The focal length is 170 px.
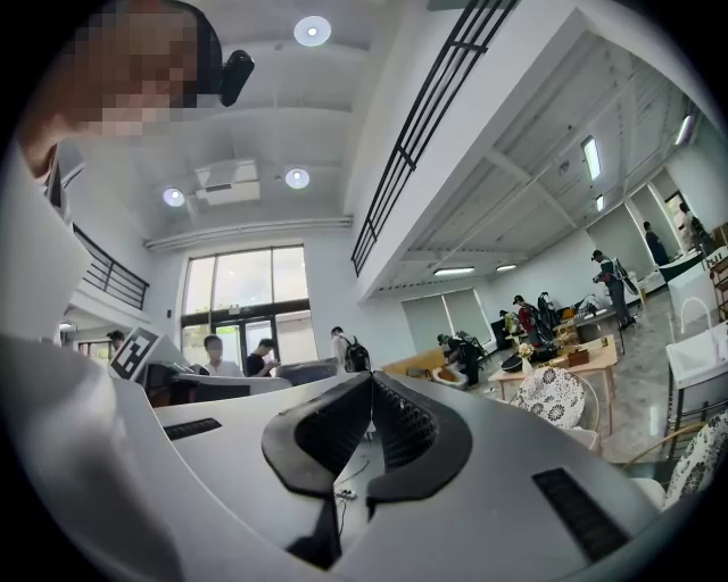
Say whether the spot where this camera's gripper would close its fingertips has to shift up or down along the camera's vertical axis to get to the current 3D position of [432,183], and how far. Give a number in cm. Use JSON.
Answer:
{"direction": "up", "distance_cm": 97.9}

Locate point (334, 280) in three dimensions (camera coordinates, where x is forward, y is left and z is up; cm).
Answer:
(402.9, 80.6, 20.4)

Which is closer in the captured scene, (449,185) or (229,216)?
(449,185)

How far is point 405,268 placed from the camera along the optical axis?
340.4 centimetres

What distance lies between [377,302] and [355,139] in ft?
11.852

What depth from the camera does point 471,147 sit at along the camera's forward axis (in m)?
0.890

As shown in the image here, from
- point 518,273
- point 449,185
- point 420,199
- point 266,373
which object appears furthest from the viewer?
point 518,273

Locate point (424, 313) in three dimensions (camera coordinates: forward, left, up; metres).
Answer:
(4.594, -1.549, -0.677)

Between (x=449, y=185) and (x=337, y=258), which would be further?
(x=337, y=258)

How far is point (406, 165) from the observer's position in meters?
1.819

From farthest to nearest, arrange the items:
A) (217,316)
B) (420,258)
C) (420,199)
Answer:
(217,316) → (420,258) → (420,199)

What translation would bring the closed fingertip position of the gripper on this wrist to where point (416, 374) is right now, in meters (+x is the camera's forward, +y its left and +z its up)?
(3.468, -1.093, -1.893)

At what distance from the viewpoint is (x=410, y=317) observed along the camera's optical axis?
14.427ft

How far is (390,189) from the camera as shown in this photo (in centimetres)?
222.1

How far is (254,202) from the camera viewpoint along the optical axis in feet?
12.242

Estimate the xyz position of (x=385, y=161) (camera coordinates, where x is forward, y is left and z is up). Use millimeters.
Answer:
(2338, -254, 2001)

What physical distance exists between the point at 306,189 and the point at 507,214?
436.1 cm

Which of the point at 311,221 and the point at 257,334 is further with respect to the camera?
the point at 311,221

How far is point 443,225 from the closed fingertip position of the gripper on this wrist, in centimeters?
252.8

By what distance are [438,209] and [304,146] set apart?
10.699ft

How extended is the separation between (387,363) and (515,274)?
4.816 m

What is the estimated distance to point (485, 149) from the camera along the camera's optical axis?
0.897 m

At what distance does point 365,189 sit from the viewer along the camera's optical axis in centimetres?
317.1

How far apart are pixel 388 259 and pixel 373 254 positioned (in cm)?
50.7

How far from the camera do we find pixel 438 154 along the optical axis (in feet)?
3.846

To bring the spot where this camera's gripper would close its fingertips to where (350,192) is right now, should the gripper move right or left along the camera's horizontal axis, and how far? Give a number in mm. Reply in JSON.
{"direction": "left", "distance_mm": 391}

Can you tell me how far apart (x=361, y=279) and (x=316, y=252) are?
4.897ft
